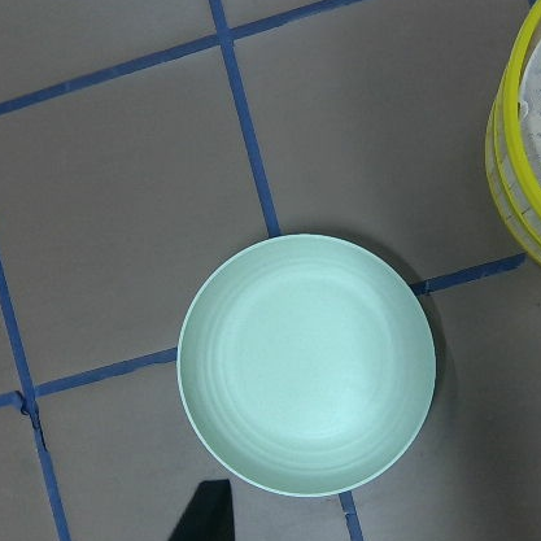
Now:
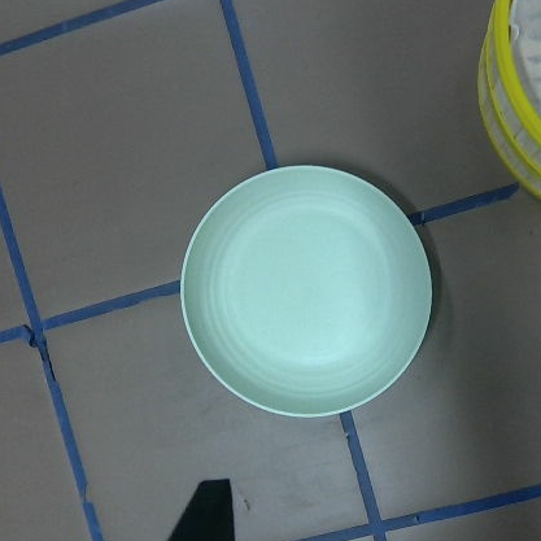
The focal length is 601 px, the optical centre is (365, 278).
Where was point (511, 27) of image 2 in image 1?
[520, 104]
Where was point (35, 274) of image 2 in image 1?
[29, 338]
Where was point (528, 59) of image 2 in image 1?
[537, 135]
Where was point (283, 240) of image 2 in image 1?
[283, 308]
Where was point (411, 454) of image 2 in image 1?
[414, 535]
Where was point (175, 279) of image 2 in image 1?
[172, 347]
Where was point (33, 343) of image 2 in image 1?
[24, 410]
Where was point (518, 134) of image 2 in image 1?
[526, 212]
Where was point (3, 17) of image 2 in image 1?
[5, 78]
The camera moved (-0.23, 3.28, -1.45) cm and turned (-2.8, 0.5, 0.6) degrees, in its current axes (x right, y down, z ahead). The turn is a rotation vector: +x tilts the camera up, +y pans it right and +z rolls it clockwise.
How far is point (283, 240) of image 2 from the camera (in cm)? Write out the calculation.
Match in image 1: (283, 308)
Lens distortion: small
Corrected for the turn = (283, 308) rotated by (2.8, -0.5, -0.6) degrees = (278, 280)
Parallax in y = 280 − 240 = 40 px
Pixels from centre = 280 − 278 = 2 px
Depth = (focal length × move down − pixels from centre × move ahead) ÷ parallax = (601 × 3.28 − 2 × (-1.45)) ÷ 40 = (1971.28 − (-2.9)) ÷ 40 = 1974.18 ÷ 40 = 49.4 cm
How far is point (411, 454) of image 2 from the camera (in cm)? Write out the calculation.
Match in image 1: (414, 535)
Lens distortion: small
Corrected for the turn = (414, 535) rotated by (2.8, -0.5, -0.6) degrees = (410, 500)
Parallax in y = 500 − 454 = 46 px
Pixels from centre = 500 − 278 = 222 px
Depth = (focal length × move down − pixels from centre × move ahead) ÷ parallax = (601 × 3.28 − 222 × (-1.45)) ÷ 46 = (1971.28 − (-321.9)) ÷ 46 = 2293.18 ÷ 46 = 49.9 cm
